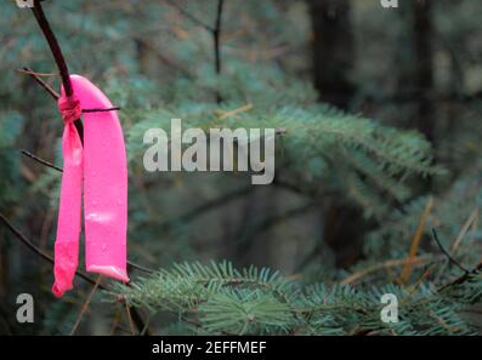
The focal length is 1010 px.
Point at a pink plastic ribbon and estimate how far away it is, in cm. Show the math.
Position in the image: (96, 189)
Endpoints: (91, 85), (91, 272)
Span in pixels = 272 - 85 = 187 px
Real span ~ 13.5 cm
Depth = focal length * real span / span in pixels = 1010 * 13.5 / 187 = 72.9 cm
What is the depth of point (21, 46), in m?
1.069
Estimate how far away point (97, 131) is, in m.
0.738
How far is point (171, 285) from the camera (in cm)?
73.5
